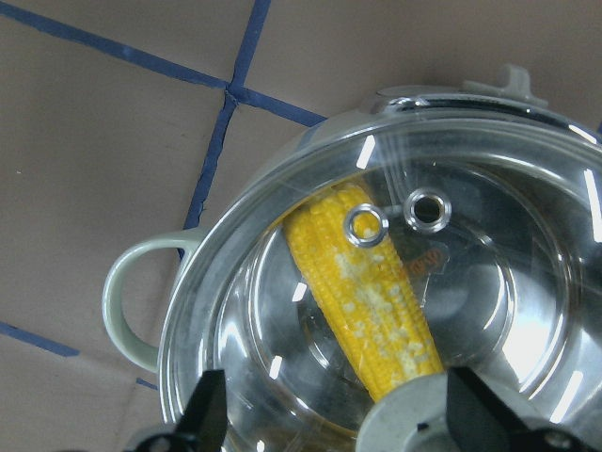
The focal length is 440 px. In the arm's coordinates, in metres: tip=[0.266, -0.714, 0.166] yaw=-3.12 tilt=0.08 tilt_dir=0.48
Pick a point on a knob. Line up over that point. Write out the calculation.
Knob: pixel (414, 414)
Going straight down, the gripper lands at: (335, 321)
Error right in the image ≈ 0.027 m
Error up in the image ≈ -0.005 m
Image right, in the arm's axes = (cos(yaw), sin(yaw)) = (cos(-3.12), sin(-3.12)) = (-1.000, -0.022)
Image up, in the arm's axes = (-sin(yaw), cos(yaw)) = (0.022, -1.000)
Move = error right × image right + error up × image up = 0.027 × (-1.000, -0.022) + (-0.005) × (0.022, -1.000) = (-0.027, 0.004) m
Target = tip + move = (0.266, -0.714) + (-0.027, 0.004) = (0.239, -0.710) m
Length of the move = √((-0.027)² + 0.004²) = 0.027 m
Lined up before the move (within 0.02 m)? 0.027 ≥ 0.02, so no
